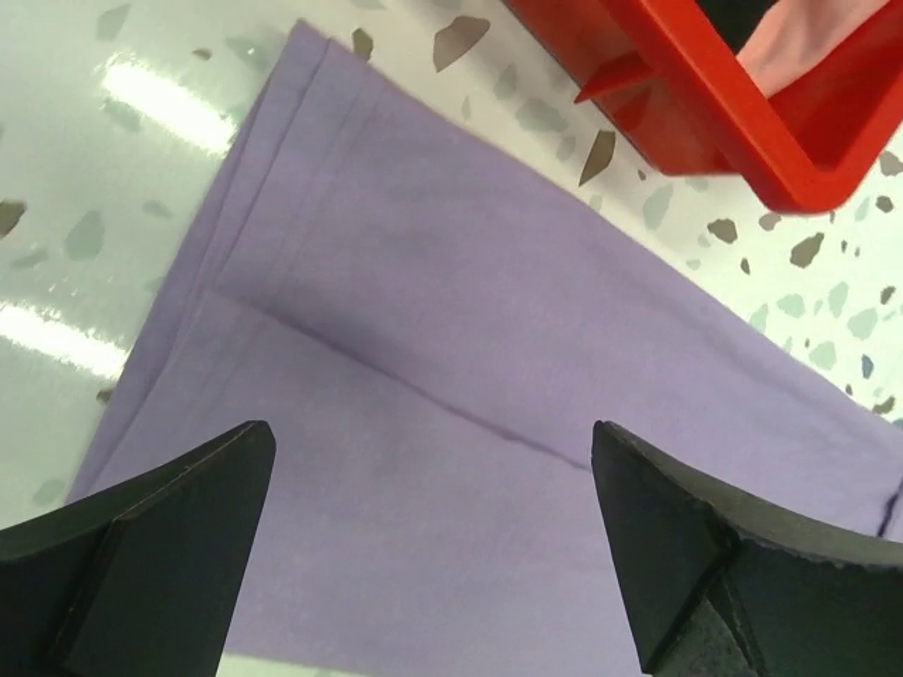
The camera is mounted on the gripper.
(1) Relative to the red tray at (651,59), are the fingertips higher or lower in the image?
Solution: Lower.
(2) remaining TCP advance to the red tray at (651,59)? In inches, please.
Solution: ~3.2in.
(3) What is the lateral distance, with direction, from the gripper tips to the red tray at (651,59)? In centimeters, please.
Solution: 6.3cm to the right.
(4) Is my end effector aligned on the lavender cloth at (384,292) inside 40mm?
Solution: Yes.
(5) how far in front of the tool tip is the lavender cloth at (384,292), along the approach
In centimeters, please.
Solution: ~7.4cm.
